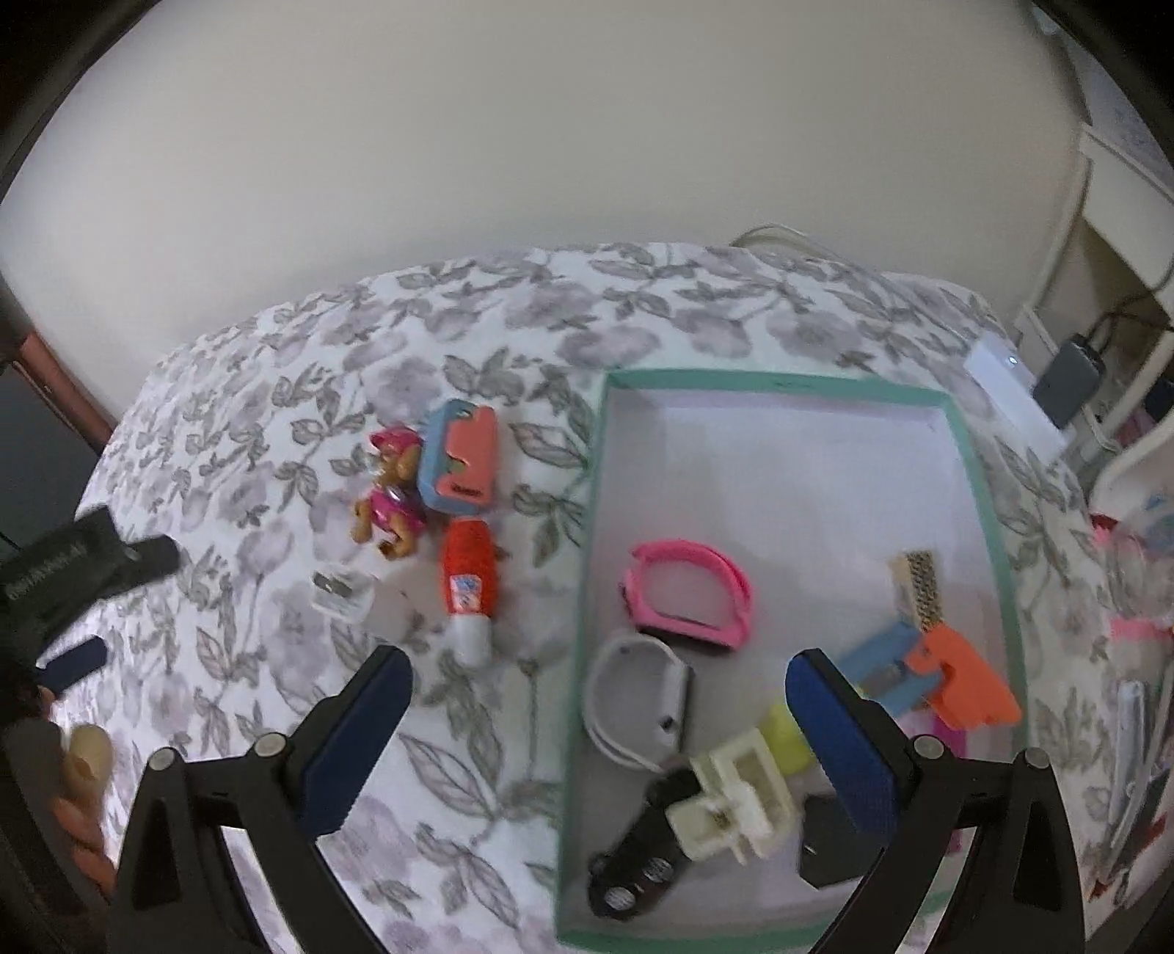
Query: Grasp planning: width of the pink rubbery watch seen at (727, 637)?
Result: I'd put it at 0.061 metres.
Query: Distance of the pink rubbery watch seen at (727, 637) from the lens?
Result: Looks like 0.185 metres.
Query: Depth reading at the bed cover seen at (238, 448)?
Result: Depth: 0.323 metres.
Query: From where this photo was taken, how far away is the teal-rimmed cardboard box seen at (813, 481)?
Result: The depth is 0.235 metres.
